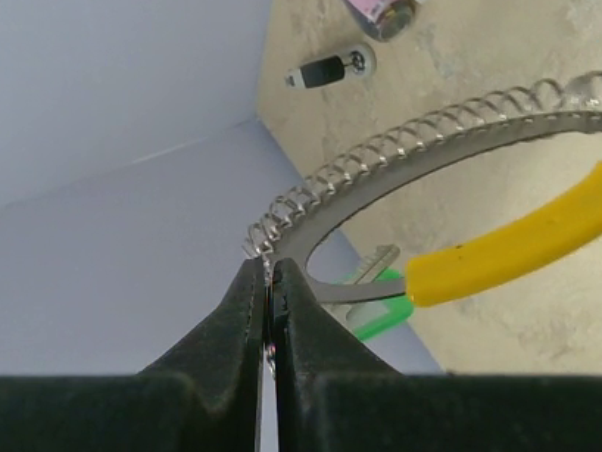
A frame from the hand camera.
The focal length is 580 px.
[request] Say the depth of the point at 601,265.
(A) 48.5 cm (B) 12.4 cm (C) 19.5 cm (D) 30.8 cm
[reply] (A) 48.5 cm
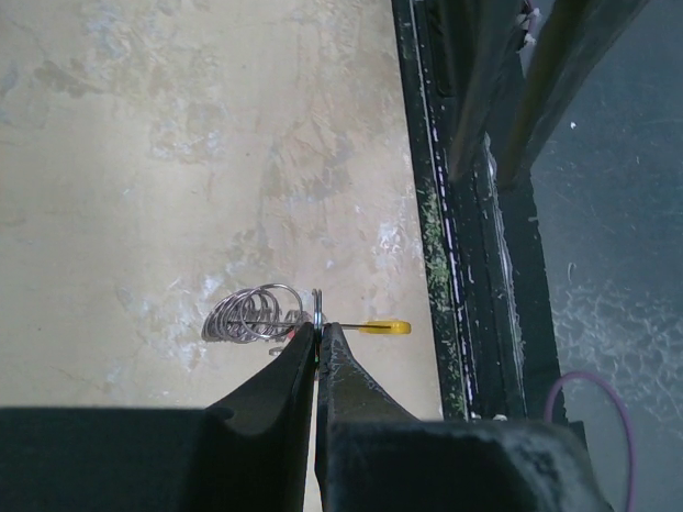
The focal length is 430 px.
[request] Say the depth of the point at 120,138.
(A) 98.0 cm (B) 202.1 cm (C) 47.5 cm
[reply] (C) 47.5 cm
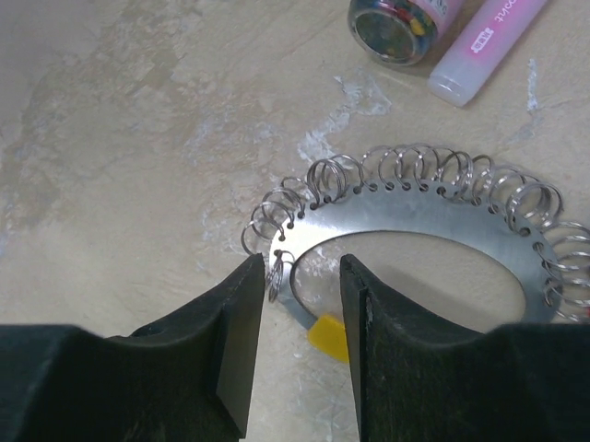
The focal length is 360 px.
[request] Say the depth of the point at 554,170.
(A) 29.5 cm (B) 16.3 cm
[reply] (B) 16.3 cm
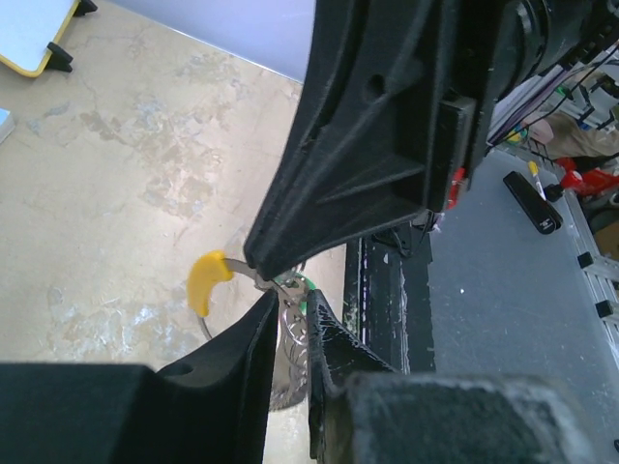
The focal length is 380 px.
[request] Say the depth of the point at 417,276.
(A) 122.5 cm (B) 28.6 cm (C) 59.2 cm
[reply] (C) 59.2 cm
